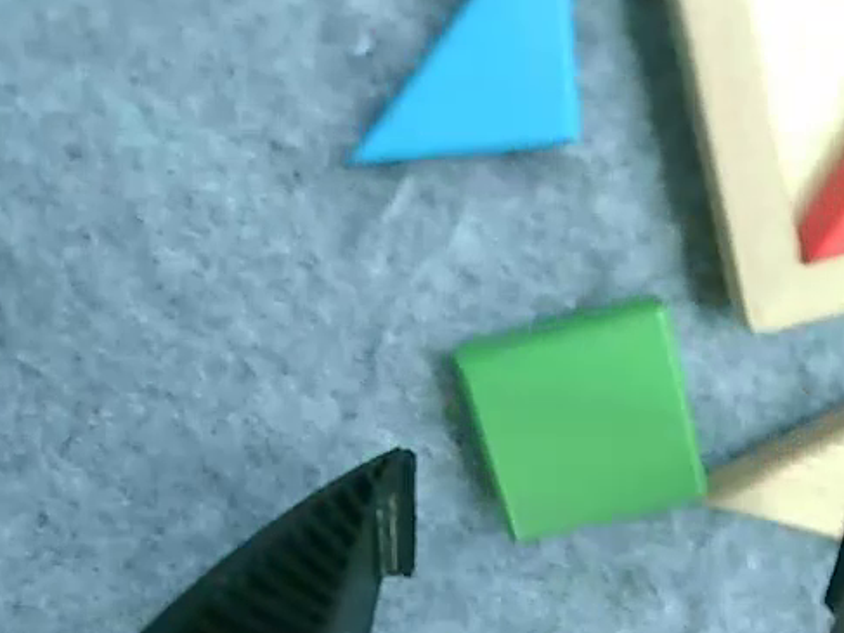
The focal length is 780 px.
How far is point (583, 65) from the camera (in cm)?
12.3
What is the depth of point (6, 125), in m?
0.125
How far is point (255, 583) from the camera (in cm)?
9.2
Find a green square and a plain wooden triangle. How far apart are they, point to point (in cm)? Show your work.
Green square: pixel (583, 413), depth ≈ 13.1 cm
Plain wooden triangle: pixel (813, 469), depth ≈ 13.5 cm
Difference across the image ≈ 4.1 cm
Depth difference = 13.5 − 13.1 = 0.4 cm
Distance = √(difference across the image² + depth difference²) = √(4.1² + 0.4²) = 4.1 cm
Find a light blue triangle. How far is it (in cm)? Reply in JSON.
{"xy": [484, 65], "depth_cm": 11.3}
